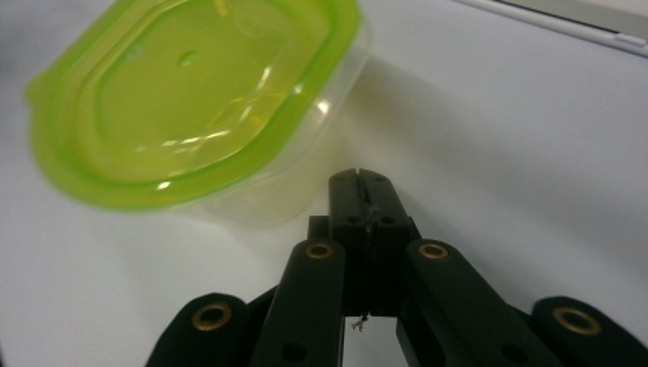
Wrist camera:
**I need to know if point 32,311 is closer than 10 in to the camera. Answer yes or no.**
yes

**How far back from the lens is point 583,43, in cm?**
about 14.1 cm

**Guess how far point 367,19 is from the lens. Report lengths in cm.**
about 18.0 cm

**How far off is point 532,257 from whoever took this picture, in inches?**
about 4.3 in

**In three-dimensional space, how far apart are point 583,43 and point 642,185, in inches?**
about 2.7 in

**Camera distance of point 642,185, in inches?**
about 4.4 in

